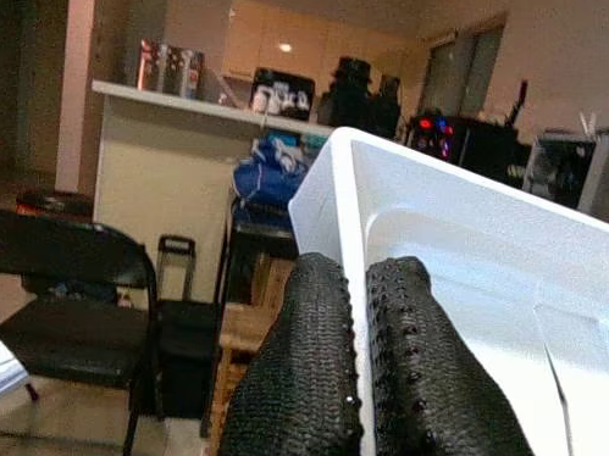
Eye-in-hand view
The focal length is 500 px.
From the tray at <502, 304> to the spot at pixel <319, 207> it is 9.3 cm.
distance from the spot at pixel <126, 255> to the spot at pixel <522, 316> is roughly 96.7 cm
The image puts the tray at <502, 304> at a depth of 18.0 cm.
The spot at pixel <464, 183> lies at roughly 14.8 cm from the camera.
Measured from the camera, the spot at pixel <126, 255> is 103.5 cm away.
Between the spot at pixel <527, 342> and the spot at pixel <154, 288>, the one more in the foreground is the spot at pixel <527, 342>.
